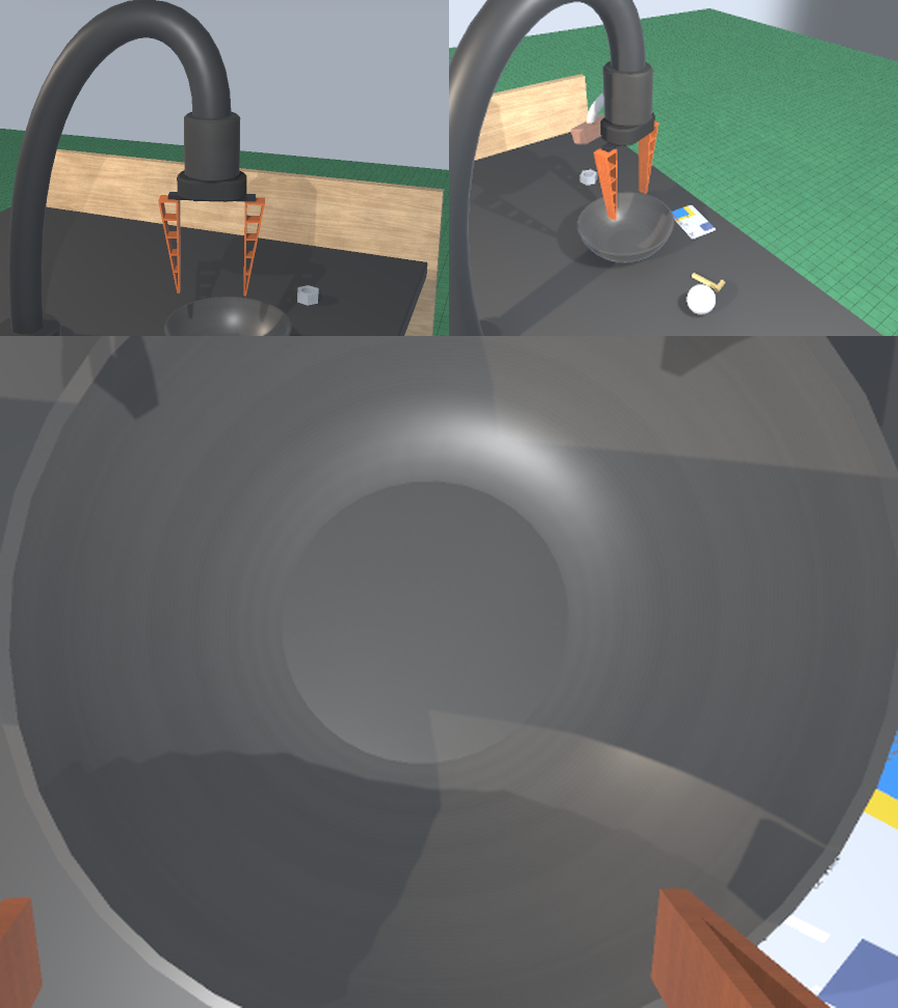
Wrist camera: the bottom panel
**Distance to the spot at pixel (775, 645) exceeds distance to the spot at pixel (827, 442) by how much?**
0.026 m.

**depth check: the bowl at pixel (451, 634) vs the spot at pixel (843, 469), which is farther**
The bowl at pixel (451, 634).

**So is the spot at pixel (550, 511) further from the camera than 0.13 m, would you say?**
Yes.

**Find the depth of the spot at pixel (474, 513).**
0.206 m.

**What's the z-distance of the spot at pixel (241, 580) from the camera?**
0.202 m.

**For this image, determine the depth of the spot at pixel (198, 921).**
0.182 m.

